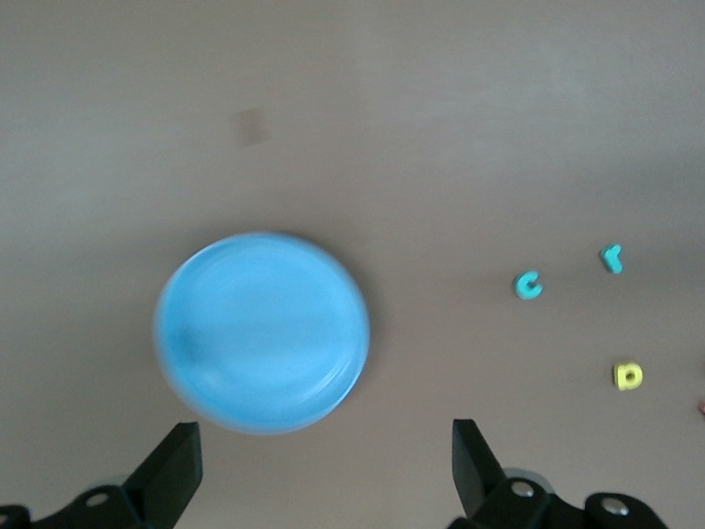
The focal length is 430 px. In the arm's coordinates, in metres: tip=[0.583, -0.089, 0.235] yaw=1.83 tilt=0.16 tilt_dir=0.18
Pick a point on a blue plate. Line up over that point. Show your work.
Blue plate: at (262, 331)
Where the gripper would land: (348, 269)
Gap right in the picture ≈ -0.086 m
Gap up in the picture ≈ -0.061 m
Picture right, in the arm's axes = (cos(yaw), sin(yaw)) = (cos(1.83), sin(1.83)) = (-0.256, 0.967)
Picture up, in the arm's axes = (-sin(yaw), cos(yaw)) = (-0.967, -0.256)
Move = gap right × picture right + gap up × picture up = -0.086 × (-0.256, 0.967) + (-0.061) × (-0.967, -0.256) = (0.081, -0.068) m
Goal = tip + move = (0.583, -0.089) + (0.081, -0.068) = (0.664, -0.157) m
Distance to move = √(0.081² + (-0.068)²) = 0.106 m
Lined up to begin with (within 0.02 m)? 0.106 ≥ 0.02, so no
